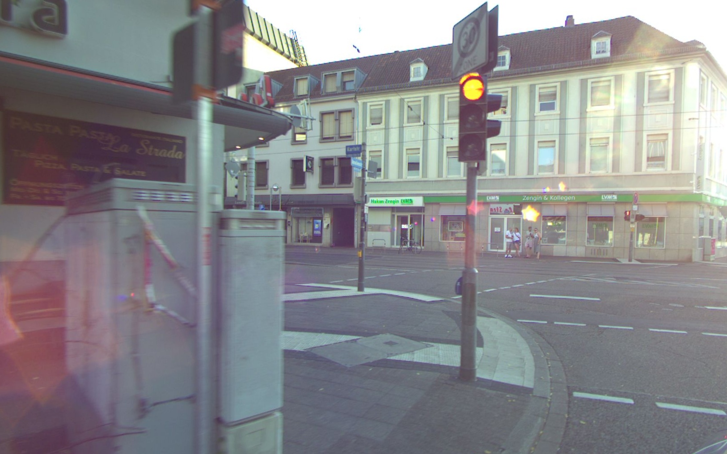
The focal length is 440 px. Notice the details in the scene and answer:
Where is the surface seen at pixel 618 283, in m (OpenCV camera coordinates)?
(7.09, 1.53, 12.60)

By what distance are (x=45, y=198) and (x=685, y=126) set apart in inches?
1184

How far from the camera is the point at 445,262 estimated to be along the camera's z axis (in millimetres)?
18947

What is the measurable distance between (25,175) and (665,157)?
29.9m

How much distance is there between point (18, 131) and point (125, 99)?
2.00 meters

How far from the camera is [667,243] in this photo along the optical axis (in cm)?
2564

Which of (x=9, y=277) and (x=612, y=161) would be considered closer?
(x=9, y=277)

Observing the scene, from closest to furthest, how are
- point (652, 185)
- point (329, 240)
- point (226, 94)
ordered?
point (226, 94)
point (652, 185)
point (329, 240)

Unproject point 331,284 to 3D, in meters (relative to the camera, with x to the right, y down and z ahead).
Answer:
(-0.87, 1.52, 12.06)

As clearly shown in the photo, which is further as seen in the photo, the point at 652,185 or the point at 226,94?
the point at 652,185

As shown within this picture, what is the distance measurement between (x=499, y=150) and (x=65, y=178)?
27.8 m

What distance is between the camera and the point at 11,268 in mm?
2154

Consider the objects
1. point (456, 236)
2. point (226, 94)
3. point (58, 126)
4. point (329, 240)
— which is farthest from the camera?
point (456, 236)

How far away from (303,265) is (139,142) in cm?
1182

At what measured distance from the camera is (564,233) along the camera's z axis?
27.8 m

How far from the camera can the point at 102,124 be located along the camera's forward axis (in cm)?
535

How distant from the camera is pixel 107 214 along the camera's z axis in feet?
17.7

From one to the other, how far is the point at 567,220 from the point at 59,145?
27.8m

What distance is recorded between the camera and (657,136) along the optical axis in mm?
26086

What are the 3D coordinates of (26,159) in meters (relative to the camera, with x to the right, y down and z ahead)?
(-3.72, -0.72, 4.79)

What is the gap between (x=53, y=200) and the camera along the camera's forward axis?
5.00 m

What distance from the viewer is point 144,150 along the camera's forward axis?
5.67 meters

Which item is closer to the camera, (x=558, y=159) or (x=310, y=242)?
(x=558, y=159)
